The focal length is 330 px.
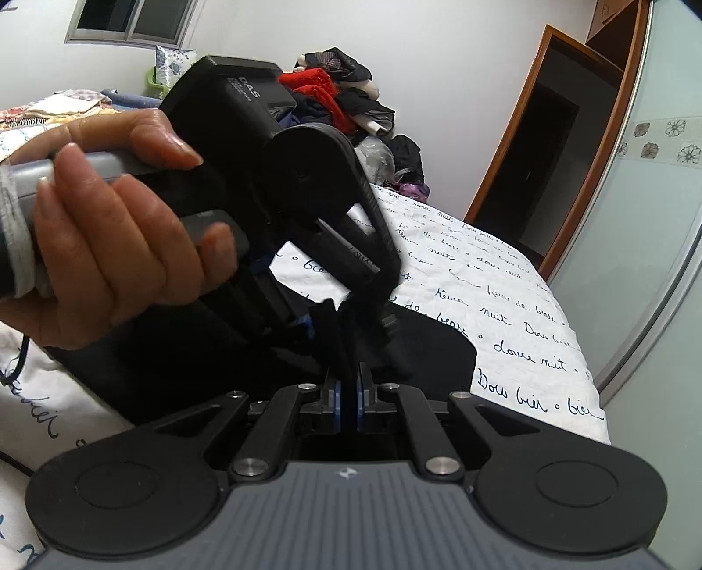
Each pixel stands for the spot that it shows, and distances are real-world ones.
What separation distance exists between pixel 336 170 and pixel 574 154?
4.17 meters

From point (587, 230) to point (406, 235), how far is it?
1120 mm

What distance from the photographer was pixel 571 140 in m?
2.90

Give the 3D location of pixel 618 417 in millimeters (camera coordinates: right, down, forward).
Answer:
(672, 308, 574)

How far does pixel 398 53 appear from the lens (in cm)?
205.0

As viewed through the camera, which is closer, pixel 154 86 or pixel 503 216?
pixel 154 86

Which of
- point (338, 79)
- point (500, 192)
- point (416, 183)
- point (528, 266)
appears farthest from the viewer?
point (500, 192)

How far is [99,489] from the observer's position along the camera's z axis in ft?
0.13

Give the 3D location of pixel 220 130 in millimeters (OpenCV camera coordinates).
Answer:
(-67, -85, 146)

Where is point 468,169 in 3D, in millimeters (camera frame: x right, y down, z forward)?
(917, -973, 2305)

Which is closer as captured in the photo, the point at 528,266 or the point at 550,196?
the point at 528,266

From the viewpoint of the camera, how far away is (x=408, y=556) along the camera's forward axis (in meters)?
0.04

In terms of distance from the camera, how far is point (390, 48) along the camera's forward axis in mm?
2046

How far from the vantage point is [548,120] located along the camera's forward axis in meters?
2.86

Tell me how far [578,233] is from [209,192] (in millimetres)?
1550

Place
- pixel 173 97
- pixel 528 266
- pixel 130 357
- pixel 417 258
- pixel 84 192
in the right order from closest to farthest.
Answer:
pixel 84 192 < pixel 173 97 < pixel 130 357 < pixel 417 258 < pixel 528 266

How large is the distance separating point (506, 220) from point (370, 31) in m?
2.51

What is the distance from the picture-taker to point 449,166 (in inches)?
91.97

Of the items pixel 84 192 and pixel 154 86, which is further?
pixel 154 86

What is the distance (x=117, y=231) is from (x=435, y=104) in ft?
8.57

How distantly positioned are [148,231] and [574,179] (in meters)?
4.17

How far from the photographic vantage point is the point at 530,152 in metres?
3.09

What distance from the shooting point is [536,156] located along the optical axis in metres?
3.11
